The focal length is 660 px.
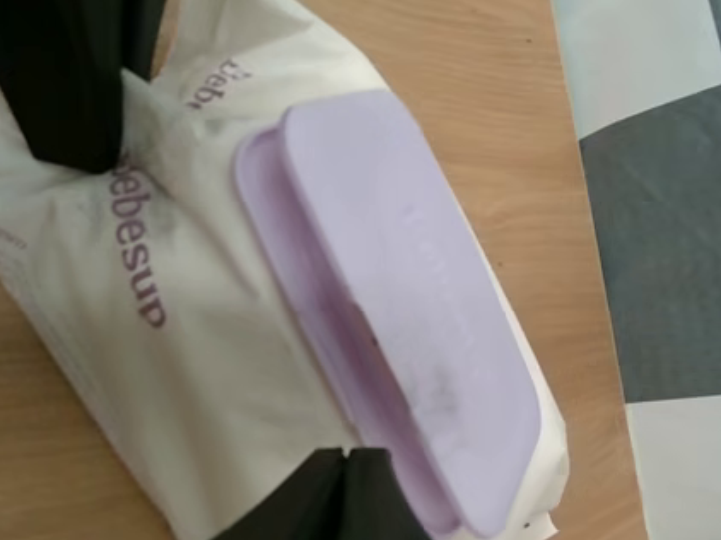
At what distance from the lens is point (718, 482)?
0.32m

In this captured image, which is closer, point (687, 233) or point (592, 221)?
point (687, 233)

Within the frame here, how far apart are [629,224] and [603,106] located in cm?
7.1

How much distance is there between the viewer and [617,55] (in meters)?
0.37

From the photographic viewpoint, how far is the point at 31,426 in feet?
0.64

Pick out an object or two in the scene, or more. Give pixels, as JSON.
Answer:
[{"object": "lilac lid", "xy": [409, 301]}]

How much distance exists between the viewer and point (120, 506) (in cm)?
20.3

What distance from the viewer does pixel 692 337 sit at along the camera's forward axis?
13.06 inches

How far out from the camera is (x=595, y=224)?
1.243 feet

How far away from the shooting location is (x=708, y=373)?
0.32 meters

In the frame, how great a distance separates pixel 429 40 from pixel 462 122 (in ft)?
0.14

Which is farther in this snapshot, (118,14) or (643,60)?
(643,60)

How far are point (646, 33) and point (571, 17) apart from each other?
0.175ft

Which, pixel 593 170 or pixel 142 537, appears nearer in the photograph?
pixel 142 537

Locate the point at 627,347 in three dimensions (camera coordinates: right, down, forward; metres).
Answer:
(0.151, 0.044, 0.360)

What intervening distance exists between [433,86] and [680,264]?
161 millimetres

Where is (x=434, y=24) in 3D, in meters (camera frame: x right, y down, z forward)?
(0.038, -0.123, 0.334)

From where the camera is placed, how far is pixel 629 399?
358 millimetres
